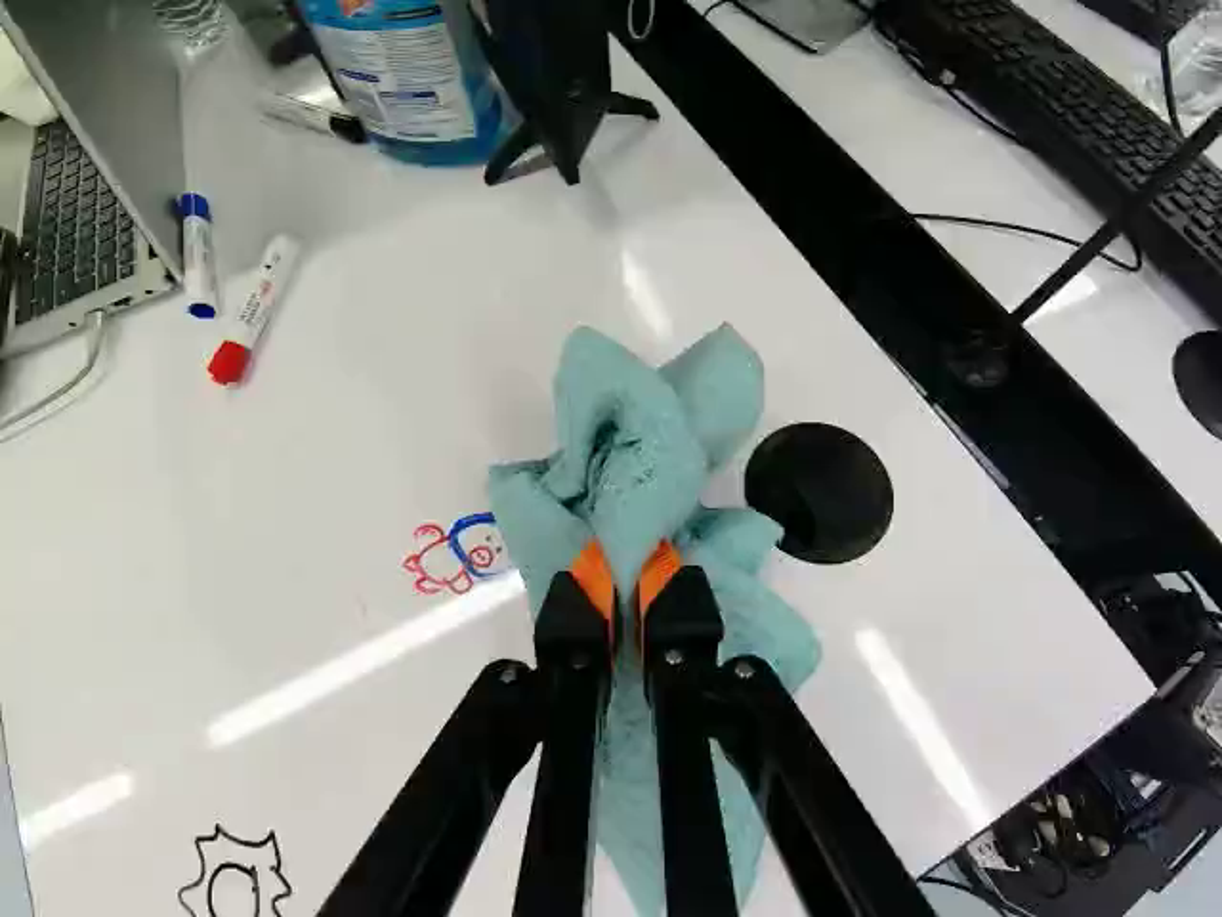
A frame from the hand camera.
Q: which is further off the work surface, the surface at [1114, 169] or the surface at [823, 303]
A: It's the surface at [1114, 169].
